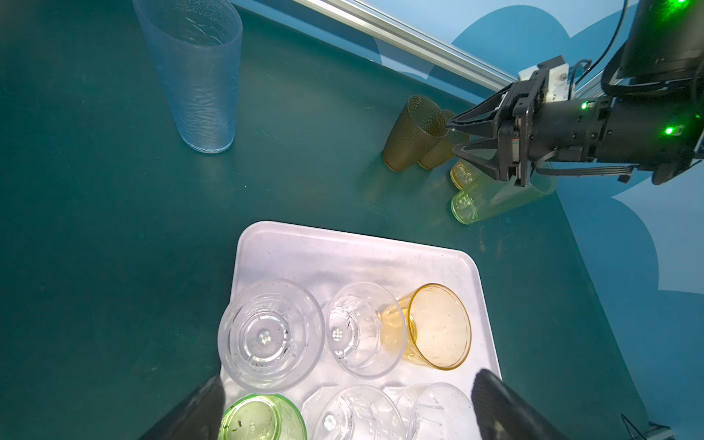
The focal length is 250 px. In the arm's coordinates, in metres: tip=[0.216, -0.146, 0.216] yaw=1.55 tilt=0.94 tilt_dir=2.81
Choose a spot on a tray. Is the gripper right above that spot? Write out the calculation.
Tray: at (323, 259)
Spot straight below the gripper: (271, 369)
Offset right in the picture ≈ 0.054 m
Offset up in the picture ≈ 0.121 m
Picture right, in the arm's axes = (cos(yaw), sin(yaw)) = (cos(1.55), sin(1.55)) = (0.021, 1.000)
Picture up, in the arm's axes = (-sin(yaw), cos(yaw)) = (-1.000, 0.021)
Move = offset right × picture right + offset up × picture up = 0.054 × (0.021, 1.000) + 0.121 × (-1.000, 0.021) = (-0.120, 0.057) m
Target = tip + move = (0.216, -0.146) + (-0.120, 0.057) = (0.096, -0.089) m
Distance to move = √((-0.120)² + 0.057²) = 0.133 m
Lined up (within 0.02 m)? 0.133 ≥ 0.02, so no
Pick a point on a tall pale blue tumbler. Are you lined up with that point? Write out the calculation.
Tall pale blue tumbler: at (191, 31)
Spot straight below the gripper: (271, 369)
Offset right in the picture ≈ -0.120 m
Offset up in the picture ≈ 0.281 m
Picture right, in the arm's axes = (cos(yaw), sin(yaw)) = (cos(1.55), sin(1.55)) = (0.021, 1.000)
Picture up, in the arm's axes = (-sin(yaw), cos(yaw)) = (-1.000, 0.021)
Move = offset right × picture right + offset up × picture up = -0.120 × (0.021, 1.000) + 0.281 × (-1.000, 0.021) = (-0.284, -0.114) m
Target = tip + move = (0.216, -0.146) + (-0.284, -0.114) = (-0.068, -0.260) m
Distance to move = √((-0.284)² + (-0.114)²) = 0.306 m
Lined up (within 0.02 m)? 0.306 ≥ 0.02, so no
